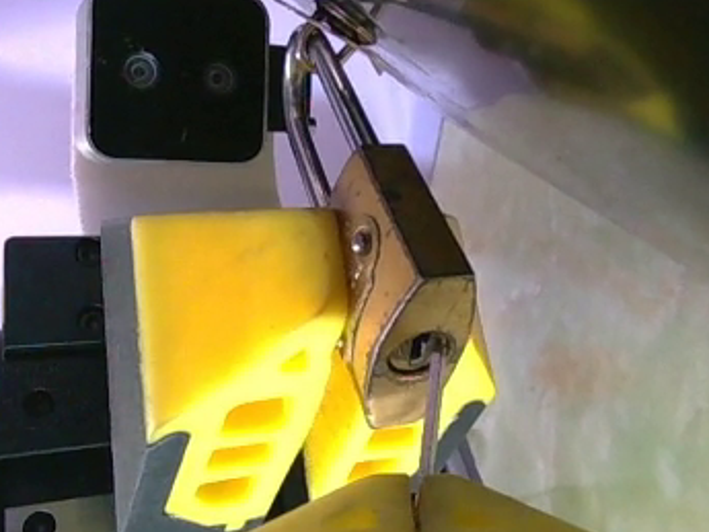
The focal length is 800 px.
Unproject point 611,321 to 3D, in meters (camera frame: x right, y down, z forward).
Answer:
(0.099, 0.021, 0.305)

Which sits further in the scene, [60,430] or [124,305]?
[60,430]

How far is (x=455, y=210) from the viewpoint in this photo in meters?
0.579

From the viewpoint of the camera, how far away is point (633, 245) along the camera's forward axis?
0.293 meters

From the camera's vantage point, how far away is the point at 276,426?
0.406ft

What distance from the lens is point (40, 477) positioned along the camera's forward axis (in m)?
0.165

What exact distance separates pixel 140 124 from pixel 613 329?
0.198 metres

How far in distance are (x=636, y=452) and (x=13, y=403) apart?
20.3cm

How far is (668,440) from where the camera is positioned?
10.05 inches

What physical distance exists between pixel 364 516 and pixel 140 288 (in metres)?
0.053

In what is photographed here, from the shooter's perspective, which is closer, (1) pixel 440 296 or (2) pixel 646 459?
(1) pixel 440 296

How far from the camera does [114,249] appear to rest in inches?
5.17

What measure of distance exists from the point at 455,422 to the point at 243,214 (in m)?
0.053

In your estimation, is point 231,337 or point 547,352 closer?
point 231,337

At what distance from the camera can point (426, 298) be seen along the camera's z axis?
97mm

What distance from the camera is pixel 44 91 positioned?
2.307 feet

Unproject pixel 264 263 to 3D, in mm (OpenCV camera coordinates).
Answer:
(-12, 0, 112)
